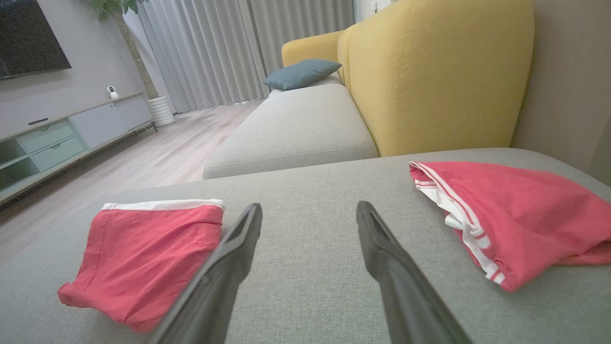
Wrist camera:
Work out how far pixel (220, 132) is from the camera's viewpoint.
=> Approximately 94.8 inches.
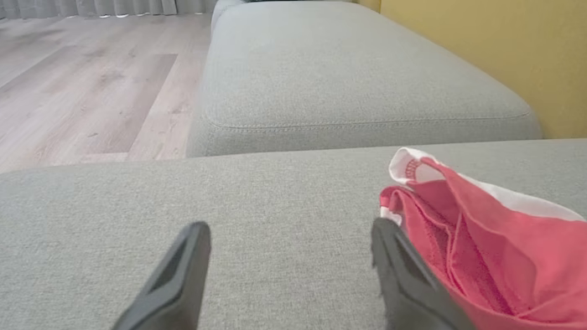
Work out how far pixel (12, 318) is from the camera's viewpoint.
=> Approximately 9.2 inches.
